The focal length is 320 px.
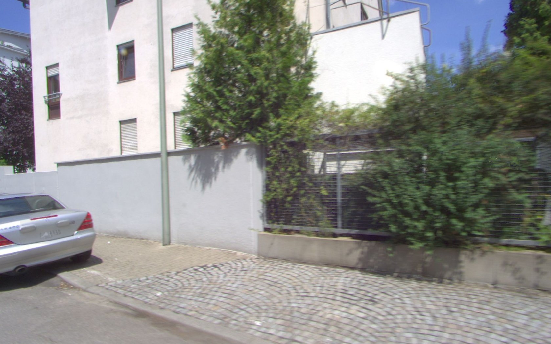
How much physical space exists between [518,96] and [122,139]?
12.0 metres

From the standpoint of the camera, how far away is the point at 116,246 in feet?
23.3

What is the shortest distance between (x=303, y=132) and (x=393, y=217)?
2.00 m

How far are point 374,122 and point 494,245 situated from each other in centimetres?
229

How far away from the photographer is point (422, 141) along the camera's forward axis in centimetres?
418

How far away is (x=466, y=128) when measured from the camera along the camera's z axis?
13.3 ft

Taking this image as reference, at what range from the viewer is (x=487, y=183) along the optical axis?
145 inches

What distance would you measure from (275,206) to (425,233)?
306 centimetres

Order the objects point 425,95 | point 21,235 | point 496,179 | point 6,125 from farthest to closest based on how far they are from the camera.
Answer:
point 6,125, point 21,235, point 425,95, point 496,179

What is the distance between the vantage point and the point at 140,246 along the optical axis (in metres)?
7.01

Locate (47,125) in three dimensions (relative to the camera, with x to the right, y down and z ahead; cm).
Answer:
(-990, -195, 1441)

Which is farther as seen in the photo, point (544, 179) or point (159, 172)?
point (159, 172)

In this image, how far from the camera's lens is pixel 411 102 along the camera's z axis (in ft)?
14.6

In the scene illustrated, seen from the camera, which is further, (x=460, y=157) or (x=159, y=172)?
(x=159, y=172)

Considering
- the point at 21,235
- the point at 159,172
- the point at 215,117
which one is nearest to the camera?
the point at 21,235

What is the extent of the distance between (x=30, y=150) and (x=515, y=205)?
21.5 metres

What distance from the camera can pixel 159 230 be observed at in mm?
7396

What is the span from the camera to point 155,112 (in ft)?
37.3

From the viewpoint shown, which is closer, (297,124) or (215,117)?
(297,124)

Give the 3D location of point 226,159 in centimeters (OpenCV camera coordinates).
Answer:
(-95, -23, 628)

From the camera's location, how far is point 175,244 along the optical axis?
7073mm

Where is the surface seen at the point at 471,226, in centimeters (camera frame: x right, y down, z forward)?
(252, 67, 405)

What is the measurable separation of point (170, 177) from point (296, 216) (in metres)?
3.00
